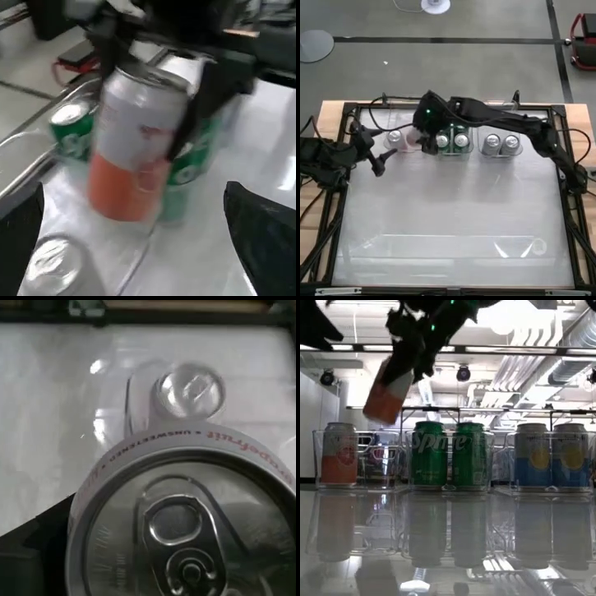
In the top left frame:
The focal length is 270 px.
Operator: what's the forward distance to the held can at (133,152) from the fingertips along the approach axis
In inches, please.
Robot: 3.2 in
